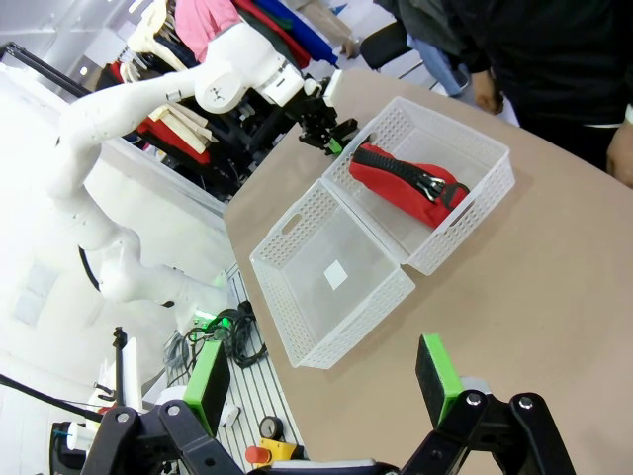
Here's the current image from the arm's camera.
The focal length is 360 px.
Q1. Less than 80 cm from the camera: is that where pixel (430, 198) is?
A1. Yes.

Q2. Less than 440 cm from the camera: is that where pixel (377, 49) is?
A2. Yes.

Q3. Less than 380 cm from the camera: is that where pixel (30, 224) is?
A3. Yes.

Q4. Less than 130 cm from the camera: is that where pixel (344, 31) is?
A4. No.

Q5. Less than 80 cm from the camera: is that where pixel (471, 339) is?
A5. Yes.

Q6. Less than 37 cm from the camera: is that where pixel (277, 88) is?
A6. No.

